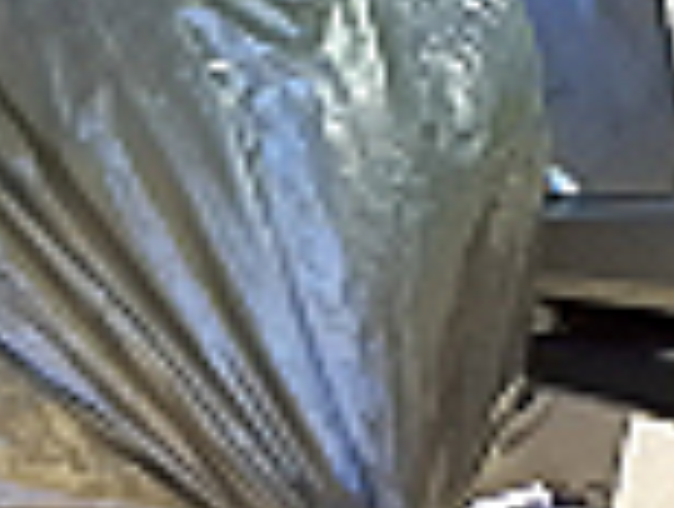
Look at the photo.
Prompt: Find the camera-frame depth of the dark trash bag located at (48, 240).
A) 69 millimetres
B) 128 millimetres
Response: B

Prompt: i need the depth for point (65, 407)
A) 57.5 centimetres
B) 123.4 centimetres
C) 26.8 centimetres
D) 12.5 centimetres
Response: D

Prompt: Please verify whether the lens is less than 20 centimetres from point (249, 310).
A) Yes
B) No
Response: A

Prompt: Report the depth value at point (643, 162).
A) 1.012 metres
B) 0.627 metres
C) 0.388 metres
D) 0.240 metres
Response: B

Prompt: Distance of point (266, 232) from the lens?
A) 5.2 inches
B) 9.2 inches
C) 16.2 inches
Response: A

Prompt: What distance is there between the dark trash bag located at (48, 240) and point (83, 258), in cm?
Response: 0.7 centimetres

